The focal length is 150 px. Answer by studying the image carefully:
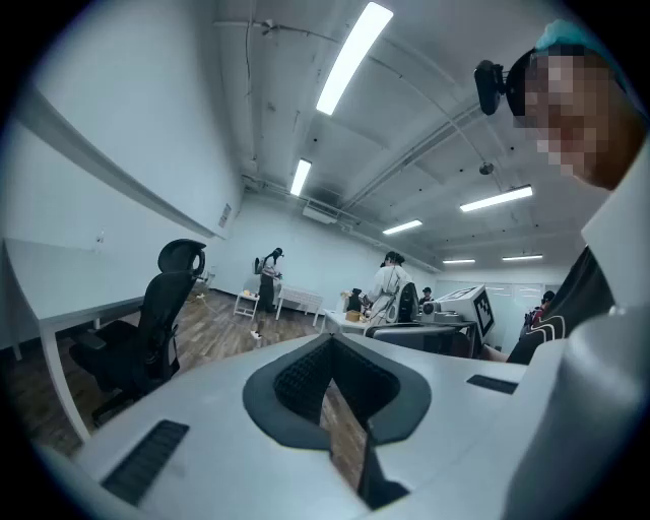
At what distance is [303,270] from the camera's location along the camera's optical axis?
14.012 feet

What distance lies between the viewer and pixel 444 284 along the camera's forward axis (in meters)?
5.11

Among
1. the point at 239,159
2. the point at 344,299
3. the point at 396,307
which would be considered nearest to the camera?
the point at 396,307

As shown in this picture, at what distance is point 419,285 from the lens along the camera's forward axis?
5235mm

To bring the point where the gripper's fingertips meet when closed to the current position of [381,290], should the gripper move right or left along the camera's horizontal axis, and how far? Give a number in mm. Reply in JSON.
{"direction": "right", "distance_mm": 569}

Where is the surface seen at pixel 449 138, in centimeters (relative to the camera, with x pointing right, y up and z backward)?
(167.3, 165.5, -143.8)

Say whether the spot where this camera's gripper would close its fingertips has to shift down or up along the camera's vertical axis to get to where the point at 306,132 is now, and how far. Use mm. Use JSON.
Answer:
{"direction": "up", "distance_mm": 1956}

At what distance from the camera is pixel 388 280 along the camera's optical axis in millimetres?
1530

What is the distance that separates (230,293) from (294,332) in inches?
87.06

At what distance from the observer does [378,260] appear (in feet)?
16.63

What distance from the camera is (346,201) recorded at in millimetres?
3945

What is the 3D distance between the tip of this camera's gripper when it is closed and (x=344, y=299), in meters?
1.90

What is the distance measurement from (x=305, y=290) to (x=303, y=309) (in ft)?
1.88

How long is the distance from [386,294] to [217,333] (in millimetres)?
2240

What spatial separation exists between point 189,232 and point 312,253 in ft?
9.92

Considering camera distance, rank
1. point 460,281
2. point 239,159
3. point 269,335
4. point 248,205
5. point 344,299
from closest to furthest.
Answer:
point 344,299 → point 269,335 → point 239,159 → point 248,205 → point 460,281

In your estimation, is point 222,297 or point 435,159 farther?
point 222,297

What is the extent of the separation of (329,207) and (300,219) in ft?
3.54

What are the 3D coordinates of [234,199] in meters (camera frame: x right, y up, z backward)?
(-2.285, 1.467, -3.301)

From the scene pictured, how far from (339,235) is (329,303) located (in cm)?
209.2

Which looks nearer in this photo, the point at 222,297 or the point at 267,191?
the point at 222,297

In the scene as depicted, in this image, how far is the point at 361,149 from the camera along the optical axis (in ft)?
7.50

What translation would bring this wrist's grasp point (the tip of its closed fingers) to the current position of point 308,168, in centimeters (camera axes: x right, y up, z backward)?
(-31.0, 150.7, -211.9)

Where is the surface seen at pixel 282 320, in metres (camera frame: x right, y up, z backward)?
(-0.990, -1.372, -3.228)

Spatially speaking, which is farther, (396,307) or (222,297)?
(222,297)

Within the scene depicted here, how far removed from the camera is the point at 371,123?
1.74 m

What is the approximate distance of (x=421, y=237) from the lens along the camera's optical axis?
201.62 inches
